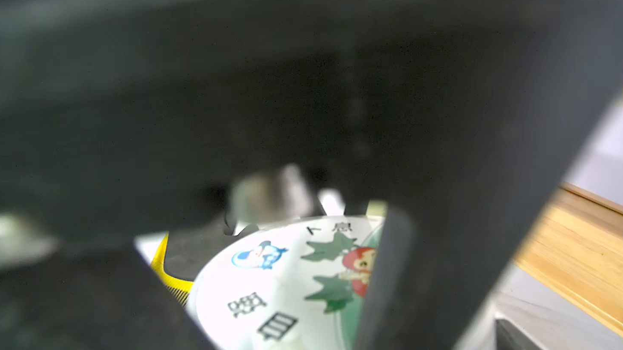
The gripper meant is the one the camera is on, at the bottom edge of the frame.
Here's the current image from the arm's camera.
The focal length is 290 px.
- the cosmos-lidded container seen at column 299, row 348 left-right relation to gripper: left
